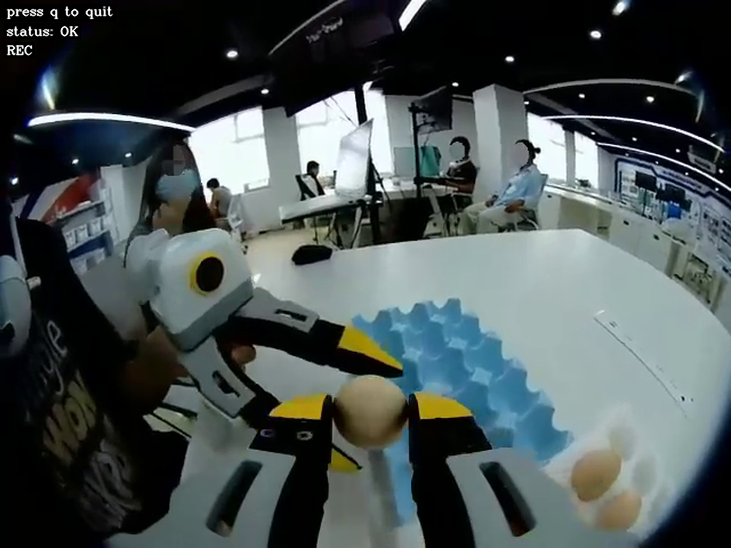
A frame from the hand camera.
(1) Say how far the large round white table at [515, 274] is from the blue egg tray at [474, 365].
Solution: 0.304 metres
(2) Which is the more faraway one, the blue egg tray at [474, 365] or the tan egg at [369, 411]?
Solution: The blue egg tray
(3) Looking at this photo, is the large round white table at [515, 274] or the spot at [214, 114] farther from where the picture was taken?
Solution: The spot at [214, 114]
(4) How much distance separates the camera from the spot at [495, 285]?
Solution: 0.394 metres
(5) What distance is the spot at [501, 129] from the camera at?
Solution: 2.998 metres
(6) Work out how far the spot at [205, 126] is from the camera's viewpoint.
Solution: 3.161 metres
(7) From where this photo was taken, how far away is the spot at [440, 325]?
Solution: 0.258 metres
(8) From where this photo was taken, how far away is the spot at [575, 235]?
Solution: 0.643 metres
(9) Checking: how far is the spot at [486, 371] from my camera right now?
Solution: 0.186 metres
